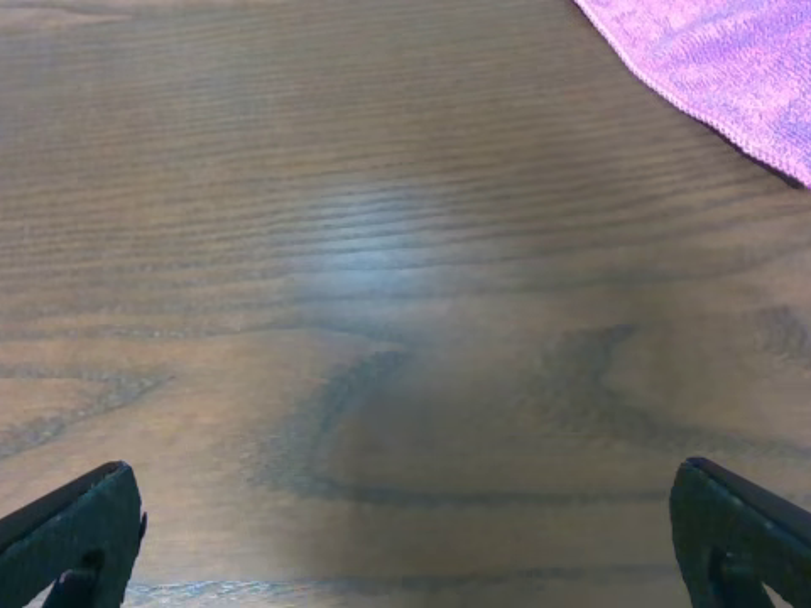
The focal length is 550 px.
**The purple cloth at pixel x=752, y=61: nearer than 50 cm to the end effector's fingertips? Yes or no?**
Yes

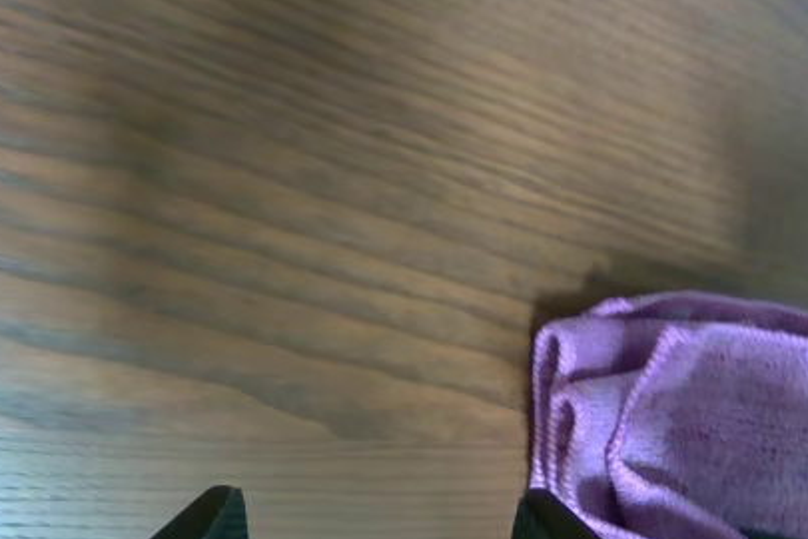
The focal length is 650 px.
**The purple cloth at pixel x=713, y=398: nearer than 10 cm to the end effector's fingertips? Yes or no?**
No

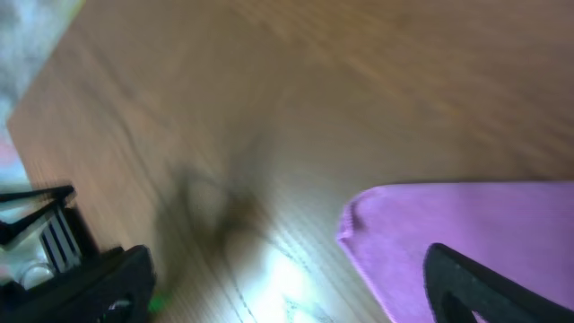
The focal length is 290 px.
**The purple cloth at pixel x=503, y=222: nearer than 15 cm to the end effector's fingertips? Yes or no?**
No

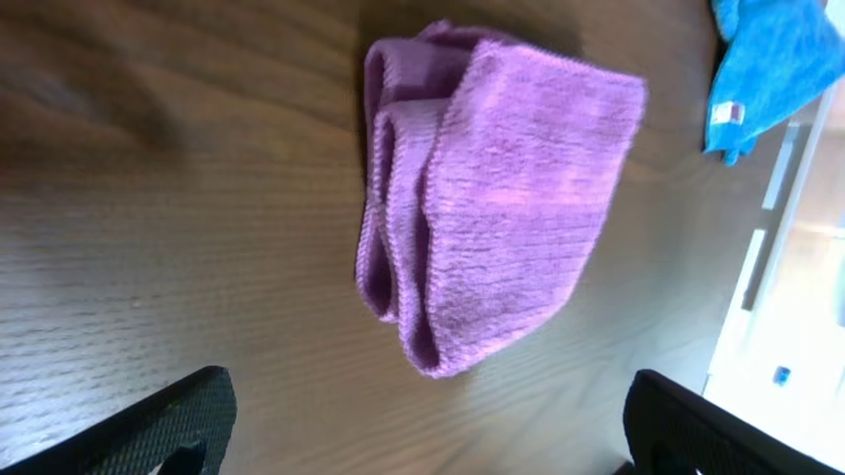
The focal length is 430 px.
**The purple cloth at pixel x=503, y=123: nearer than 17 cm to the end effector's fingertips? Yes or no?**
Yes

